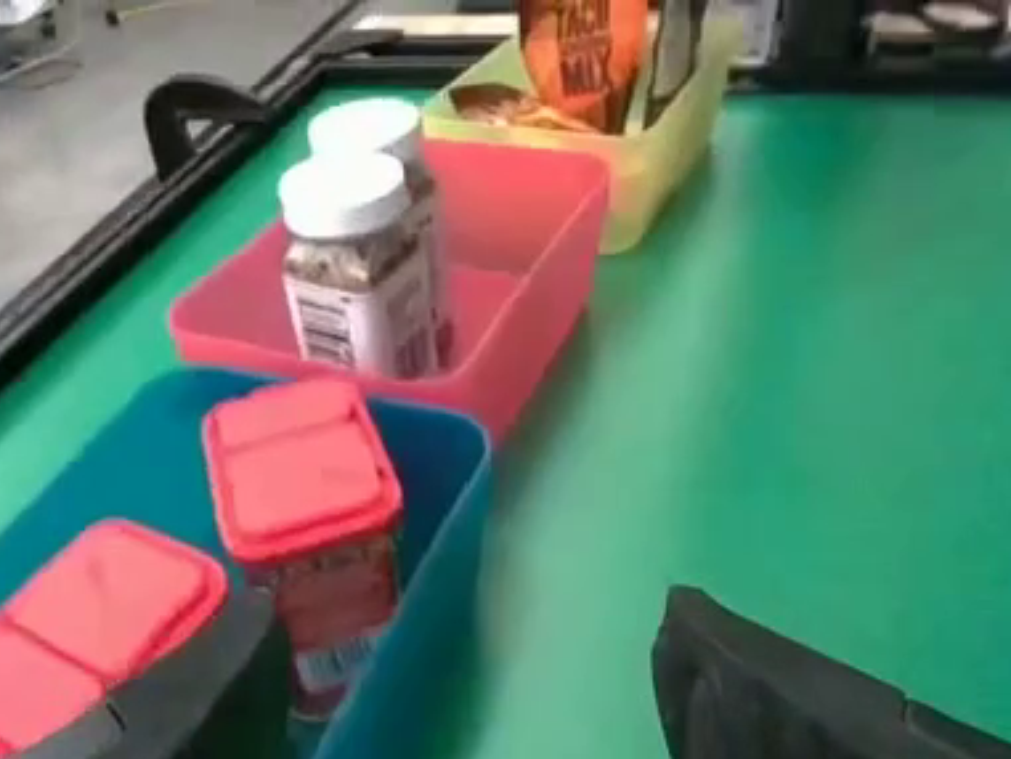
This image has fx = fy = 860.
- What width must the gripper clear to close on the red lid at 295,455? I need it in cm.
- About 5.0 cm across.
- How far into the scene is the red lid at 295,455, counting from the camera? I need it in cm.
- Roughly 24.8 cm from the viewpoint.
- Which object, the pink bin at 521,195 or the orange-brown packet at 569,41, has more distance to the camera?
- The orange-brown packet, by depth.
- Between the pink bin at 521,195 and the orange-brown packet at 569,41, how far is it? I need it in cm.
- Roughly 18.7 cm in a straight line.
